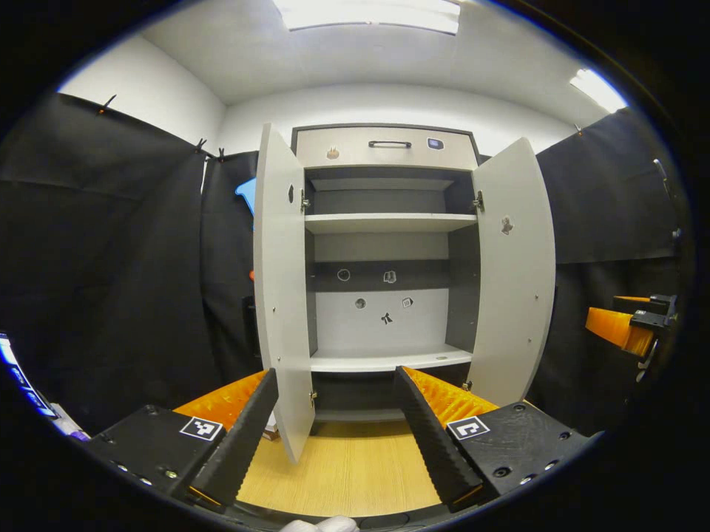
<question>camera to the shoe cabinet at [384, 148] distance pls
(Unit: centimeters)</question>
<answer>47.8</answer>
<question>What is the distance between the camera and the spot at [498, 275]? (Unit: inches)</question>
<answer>17.0</answer>
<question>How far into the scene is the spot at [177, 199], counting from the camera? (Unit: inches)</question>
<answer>32.6</answer>
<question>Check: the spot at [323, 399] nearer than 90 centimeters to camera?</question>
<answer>yes</answer>
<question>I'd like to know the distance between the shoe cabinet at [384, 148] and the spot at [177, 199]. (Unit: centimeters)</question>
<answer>94.9</answer>
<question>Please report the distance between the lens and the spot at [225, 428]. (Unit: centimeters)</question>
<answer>6.3</answer>
